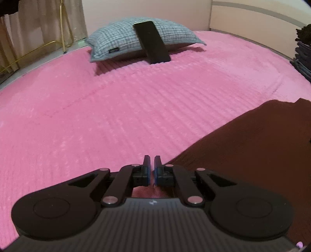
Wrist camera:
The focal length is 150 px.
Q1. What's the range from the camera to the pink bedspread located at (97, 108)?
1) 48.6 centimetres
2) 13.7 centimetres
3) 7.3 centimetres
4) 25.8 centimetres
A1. 4)

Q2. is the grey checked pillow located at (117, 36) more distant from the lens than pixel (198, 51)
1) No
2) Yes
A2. 1)

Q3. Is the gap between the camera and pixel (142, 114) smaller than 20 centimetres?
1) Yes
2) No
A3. 2)

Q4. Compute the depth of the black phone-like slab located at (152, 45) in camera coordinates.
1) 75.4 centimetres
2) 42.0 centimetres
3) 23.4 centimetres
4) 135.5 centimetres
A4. 2)

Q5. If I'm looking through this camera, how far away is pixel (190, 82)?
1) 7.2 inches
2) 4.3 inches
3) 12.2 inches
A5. 3)

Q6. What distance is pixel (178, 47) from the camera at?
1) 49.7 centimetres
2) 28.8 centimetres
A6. 1)

